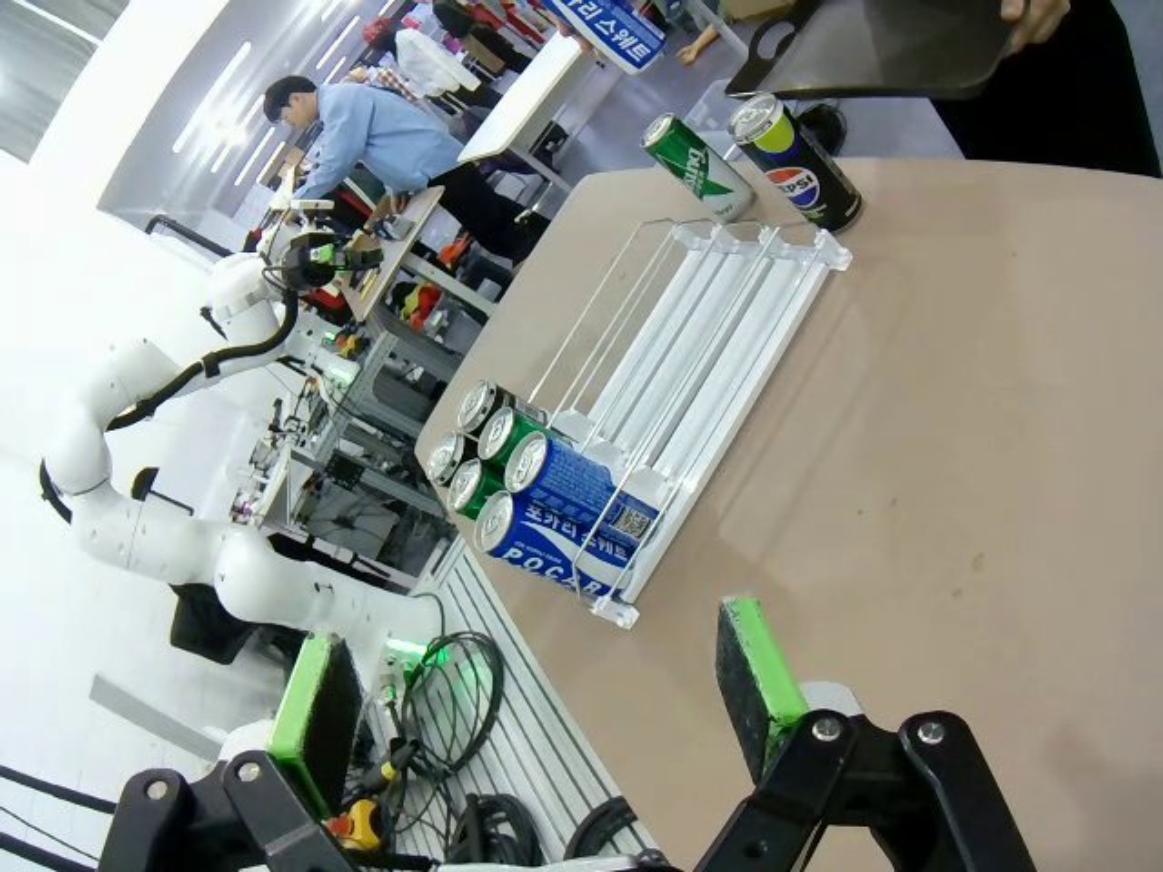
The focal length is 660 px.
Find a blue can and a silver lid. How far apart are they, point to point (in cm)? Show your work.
Blue can: at (555, 476), depth: about 50.0 cm
Silver lid: at (495, 518), depth: about 51.5 cm
Difference across the image: about 5.8 cm
Depth difference = 51.5 - 50.0 = 1.5 cm
Distance = sqrt(difference across the image^2 + depth difference^2) = sqrt(5.8^2 + 1.5^2) = 6.0 cm
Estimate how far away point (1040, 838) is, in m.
0.239
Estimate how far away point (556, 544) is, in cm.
51.8
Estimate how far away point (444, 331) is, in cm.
382.5
